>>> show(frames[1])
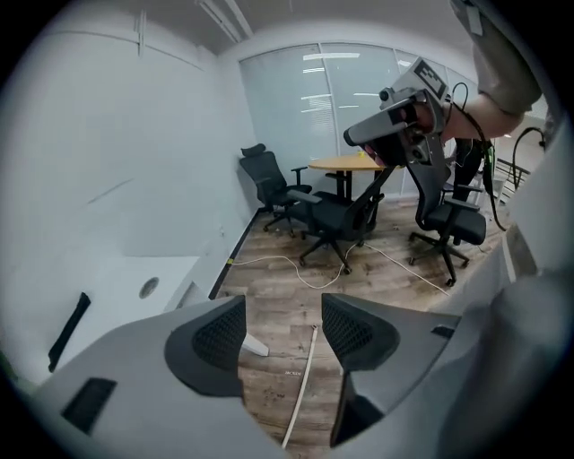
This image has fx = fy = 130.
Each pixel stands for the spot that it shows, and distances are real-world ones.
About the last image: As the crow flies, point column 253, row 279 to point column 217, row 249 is 442 mm.
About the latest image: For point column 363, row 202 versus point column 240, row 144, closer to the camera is point column 363, row 202.
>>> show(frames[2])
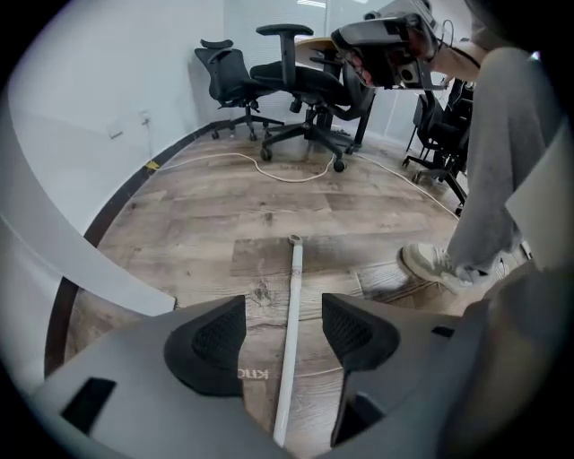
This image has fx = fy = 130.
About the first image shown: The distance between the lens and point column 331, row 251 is 1228 mm.
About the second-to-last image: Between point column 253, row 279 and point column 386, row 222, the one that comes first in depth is point column 253, row 279.
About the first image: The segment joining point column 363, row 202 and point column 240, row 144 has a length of 1804 mm.
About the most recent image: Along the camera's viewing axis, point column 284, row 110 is 1338 mm out.
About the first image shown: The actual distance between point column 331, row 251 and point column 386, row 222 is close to 888 mm.
